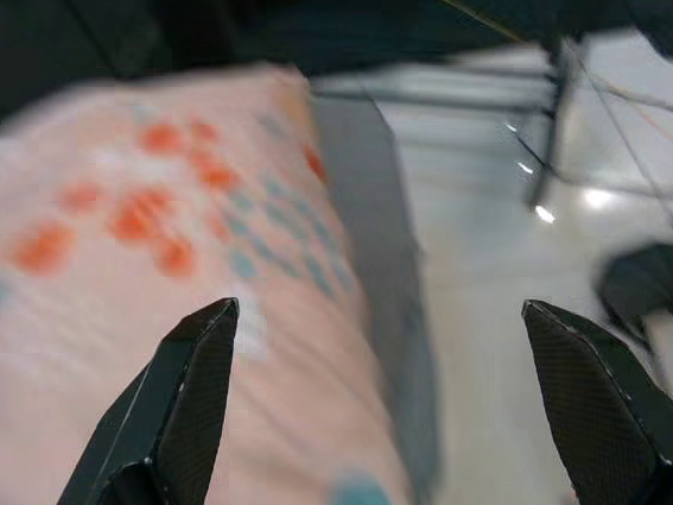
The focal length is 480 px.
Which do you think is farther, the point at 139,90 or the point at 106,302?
the point at 139,90

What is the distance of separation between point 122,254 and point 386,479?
16.9 centimetres

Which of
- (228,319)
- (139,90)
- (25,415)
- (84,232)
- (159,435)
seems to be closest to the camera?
(159,435)

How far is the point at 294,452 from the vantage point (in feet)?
0.65

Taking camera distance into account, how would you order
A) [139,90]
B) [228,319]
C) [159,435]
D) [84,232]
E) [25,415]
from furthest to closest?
[139,90]
[84,232]
[25,415]
[228,319]
[159,435]

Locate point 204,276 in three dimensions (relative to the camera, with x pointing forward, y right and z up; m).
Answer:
(0.244, -0.067, -0.012)

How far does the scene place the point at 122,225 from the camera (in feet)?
0.85

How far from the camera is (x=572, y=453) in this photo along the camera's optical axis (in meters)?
0.09

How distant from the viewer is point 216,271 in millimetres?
248

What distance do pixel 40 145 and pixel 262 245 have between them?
163mm

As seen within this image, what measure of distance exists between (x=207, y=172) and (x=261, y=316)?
117mm

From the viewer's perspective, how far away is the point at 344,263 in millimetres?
353

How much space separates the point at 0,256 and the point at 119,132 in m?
0.12

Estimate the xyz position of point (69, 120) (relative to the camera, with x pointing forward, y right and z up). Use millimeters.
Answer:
(337, -187, 92)

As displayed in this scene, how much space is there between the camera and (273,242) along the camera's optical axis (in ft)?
0.96

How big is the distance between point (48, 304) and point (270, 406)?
112mm

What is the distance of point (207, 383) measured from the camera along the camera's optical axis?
0.292 feet

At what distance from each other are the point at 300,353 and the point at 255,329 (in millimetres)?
26

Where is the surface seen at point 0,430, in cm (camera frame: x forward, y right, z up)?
(18.0, -12.5, -6.6)

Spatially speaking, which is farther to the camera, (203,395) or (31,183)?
(31,183)

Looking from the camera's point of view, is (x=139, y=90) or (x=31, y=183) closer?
(x=31, y=183)

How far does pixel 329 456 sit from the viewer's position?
208 mm

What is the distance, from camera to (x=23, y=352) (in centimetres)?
20.3
